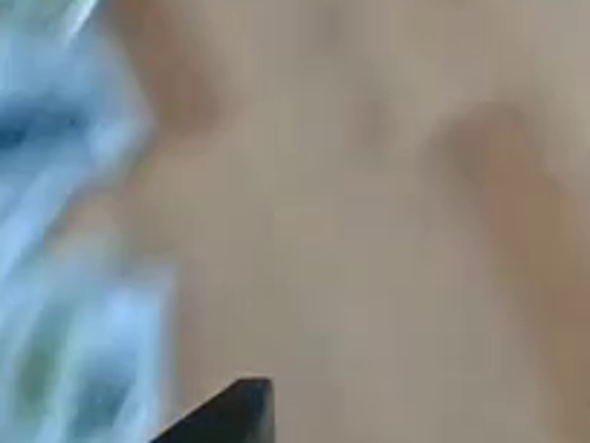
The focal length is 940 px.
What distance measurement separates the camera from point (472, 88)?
0.263 m

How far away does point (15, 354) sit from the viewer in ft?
0.728

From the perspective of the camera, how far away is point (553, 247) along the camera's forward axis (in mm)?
247

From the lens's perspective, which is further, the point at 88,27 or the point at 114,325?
the point at 88,27

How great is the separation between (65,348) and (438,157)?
10.9 centimetres

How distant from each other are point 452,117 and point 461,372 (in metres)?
0.072

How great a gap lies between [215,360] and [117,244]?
3.9 centimetres

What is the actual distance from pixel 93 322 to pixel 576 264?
125 millimetres

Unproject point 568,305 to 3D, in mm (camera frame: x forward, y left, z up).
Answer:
(241, -72, -22)

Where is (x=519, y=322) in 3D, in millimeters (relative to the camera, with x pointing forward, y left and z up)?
(238, -58, -26)

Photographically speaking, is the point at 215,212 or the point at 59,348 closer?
the point at 59,348

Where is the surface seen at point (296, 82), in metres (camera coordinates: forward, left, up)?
(0.260, -0.001, 0.038)

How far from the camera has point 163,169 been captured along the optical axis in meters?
0.247

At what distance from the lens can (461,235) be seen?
0.246 meters

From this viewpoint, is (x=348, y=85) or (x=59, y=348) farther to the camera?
(x=348, y=85)

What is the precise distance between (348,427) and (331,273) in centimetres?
3.9

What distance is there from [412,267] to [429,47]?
6.7 centimetres

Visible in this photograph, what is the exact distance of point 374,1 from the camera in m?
0.271

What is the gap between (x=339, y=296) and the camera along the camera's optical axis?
0.238 m

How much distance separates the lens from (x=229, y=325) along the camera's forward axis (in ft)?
0.764

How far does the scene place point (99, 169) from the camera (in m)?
0.244
